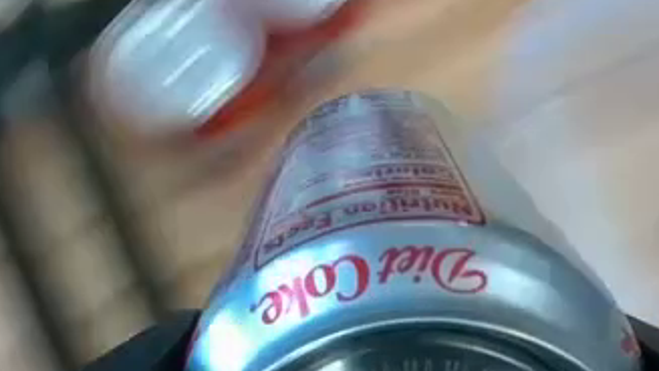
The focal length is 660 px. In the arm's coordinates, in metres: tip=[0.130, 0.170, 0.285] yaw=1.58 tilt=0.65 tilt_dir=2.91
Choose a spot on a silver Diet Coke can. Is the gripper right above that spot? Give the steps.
Silver Diet Coke can: pixel (389, 363)
Going straight down, the gripper lands at: (404, 339)
Error right in the picture ≈ -0.011 m
Error up in the picture ≈ -0.006 m
Picture right, in the arm's axes = (cos(yaw), sin(yaw)) = (cos(1.58), sin(1.58)) = (-0.009, 1.000)
Picture up, in the arm's axes = (-sin(yaw), cos(yaw)) = (-1.000, -0.009)
Move = error right × picture right + error up × picture up = -0.011 × (-0.009, 1.000) + (-0.006) × (-1.000, -0.009) = (0.006, -0.011) m
Target = tip + move = (0.130, 0.170) + (0.006, -0.011) = (0.136, 0.159) m
Length of the move = √(0.006² + (-0.011)²) = 0.013 m
Lined up (within 0.02 m)? 0.013 < 0.02, so yes
